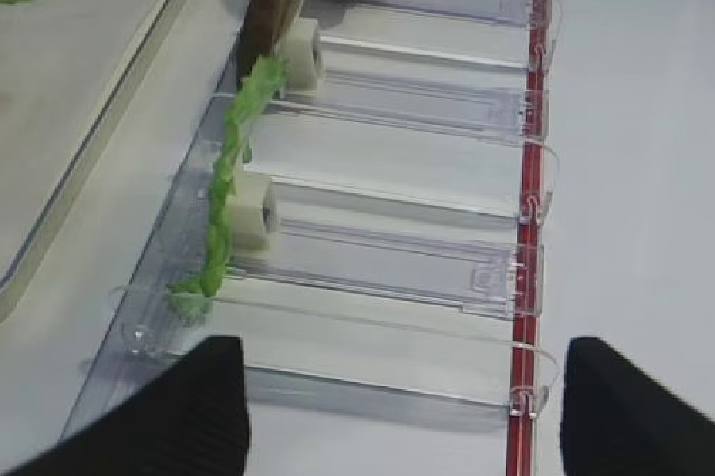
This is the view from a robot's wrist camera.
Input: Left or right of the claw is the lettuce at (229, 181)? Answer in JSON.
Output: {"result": "left"}
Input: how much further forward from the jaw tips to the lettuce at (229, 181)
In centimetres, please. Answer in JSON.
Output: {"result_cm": 12}
